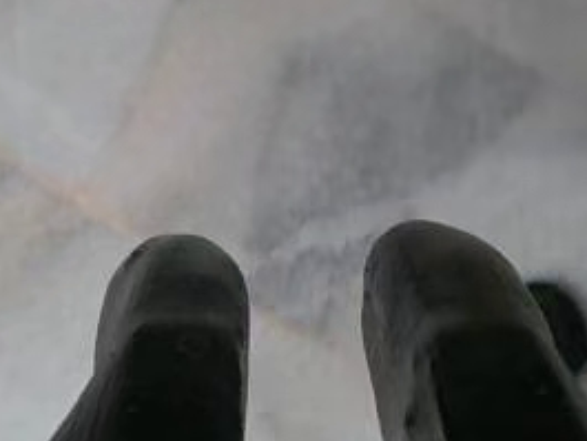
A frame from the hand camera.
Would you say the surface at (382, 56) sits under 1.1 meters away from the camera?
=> Yes.
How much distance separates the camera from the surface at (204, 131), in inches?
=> 26.0 inches.
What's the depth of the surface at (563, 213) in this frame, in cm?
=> 64.7 centimeters.
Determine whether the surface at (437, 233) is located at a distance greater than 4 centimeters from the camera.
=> Yes.
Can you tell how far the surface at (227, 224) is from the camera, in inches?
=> 25.9 inches.
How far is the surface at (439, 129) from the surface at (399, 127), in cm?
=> 2.8 centimeters.
